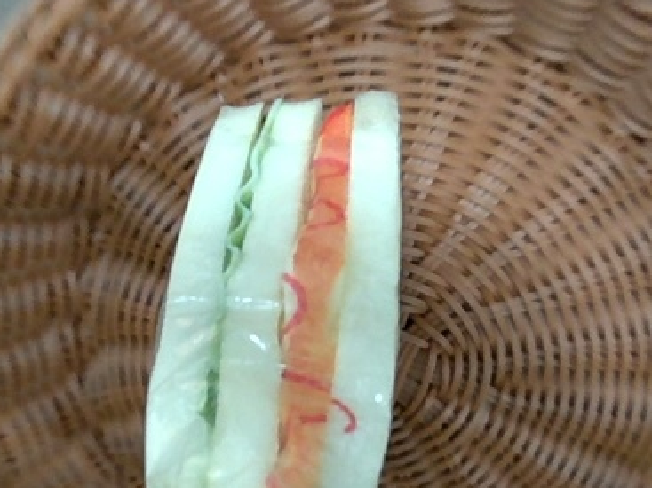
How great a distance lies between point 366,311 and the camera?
0.142 meters

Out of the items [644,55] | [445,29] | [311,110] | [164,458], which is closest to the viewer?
[164,458]

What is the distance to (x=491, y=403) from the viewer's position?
23.7 centimetres

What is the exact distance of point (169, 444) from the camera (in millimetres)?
130

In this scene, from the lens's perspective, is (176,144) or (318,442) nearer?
(318,442)

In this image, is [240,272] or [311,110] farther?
[311,110]

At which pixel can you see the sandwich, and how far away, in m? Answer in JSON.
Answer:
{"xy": [279, 385], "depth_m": 0.134}

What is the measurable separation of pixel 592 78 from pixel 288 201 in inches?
4.48

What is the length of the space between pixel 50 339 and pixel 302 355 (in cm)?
14.3

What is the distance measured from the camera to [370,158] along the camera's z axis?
16.2 cm

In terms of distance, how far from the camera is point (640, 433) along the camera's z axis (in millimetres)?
229

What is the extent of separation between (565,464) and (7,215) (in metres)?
0.204

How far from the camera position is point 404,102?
225 mm

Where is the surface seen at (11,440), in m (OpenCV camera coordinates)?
(-0.109, 0.068, 0.231)

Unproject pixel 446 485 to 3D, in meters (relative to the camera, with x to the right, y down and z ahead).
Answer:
(0.044, 0.088, 0.243)

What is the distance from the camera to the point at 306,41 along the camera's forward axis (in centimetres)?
22.6

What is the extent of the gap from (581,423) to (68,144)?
0.635ft

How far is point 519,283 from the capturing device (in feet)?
0.748
